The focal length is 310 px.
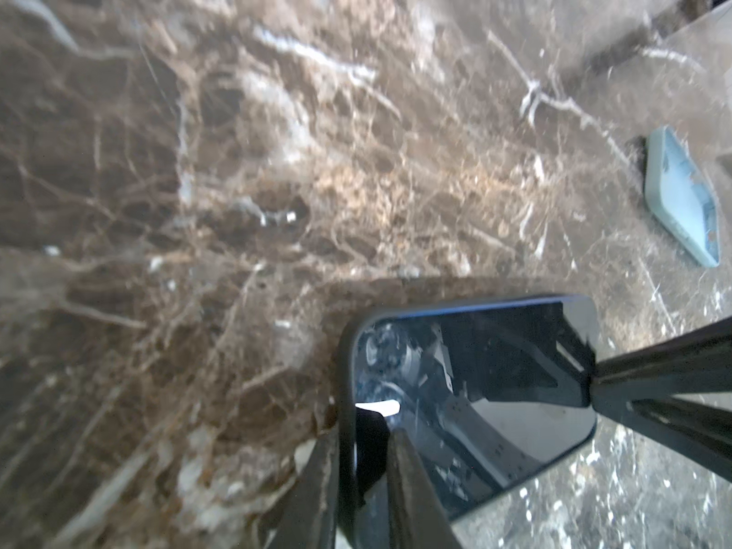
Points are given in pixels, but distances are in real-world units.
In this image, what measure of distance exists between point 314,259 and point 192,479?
0.07m

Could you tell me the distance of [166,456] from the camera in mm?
78

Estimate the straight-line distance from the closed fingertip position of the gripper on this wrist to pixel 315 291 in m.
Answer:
0.05

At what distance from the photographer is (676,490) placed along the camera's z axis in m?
0.23

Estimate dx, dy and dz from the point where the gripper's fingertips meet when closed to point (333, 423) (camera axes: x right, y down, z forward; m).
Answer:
(-0.008, -0.005, 0.007)

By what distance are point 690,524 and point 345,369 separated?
0.32 metres

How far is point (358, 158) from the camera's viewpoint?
117mm

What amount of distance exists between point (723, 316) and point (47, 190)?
534 millimetres

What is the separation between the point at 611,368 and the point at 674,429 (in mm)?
31

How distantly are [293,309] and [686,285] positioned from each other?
369 millimetres

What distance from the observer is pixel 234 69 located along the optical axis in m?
0.10

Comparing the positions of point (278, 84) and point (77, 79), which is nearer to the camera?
point (77, 79)

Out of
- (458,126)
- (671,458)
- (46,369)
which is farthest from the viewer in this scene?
(671,458)

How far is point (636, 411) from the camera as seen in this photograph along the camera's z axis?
151mm

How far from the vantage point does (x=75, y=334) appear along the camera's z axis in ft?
0.23

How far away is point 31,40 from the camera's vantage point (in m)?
0.07

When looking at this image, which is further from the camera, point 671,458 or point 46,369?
point 671,458

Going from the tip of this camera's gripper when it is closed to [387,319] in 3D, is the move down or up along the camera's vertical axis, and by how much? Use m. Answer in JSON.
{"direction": "up", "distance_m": 0.037}

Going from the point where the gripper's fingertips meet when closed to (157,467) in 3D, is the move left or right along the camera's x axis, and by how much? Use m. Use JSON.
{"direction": "left", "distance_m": 0.050}

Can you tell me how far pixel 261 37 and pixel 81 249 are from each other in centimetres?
8.2

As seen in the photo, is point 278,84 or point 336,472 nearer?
point 336,472

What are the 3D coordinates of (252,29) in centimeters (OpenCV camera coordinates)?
(-3.8, -7.6, 10.1)

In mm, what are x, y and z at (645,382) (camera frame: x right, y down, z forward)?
(127, 46, 143)

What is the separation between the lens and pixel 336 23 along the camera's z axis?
0.389 ft

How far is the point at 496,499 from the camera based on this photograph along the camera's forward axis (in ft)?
0.41

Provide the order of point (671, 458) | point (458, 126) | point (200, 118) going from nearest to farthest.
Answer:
point (200, 118) < point (458, 126) < point (671, 458)

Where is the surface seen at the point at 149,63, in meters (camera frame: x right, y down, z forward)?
(-0.060, -0.055, 0.085)
